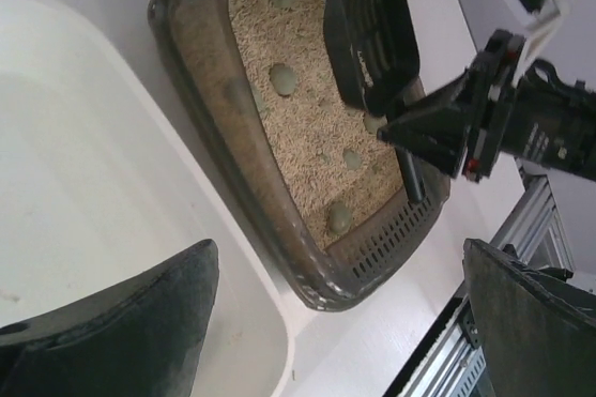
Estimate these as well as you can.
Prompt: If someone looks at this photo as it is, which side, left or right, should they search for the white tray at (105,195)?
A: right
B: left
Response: B

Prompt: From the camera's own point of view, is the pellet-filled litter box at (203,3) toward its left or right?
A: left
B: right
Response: A

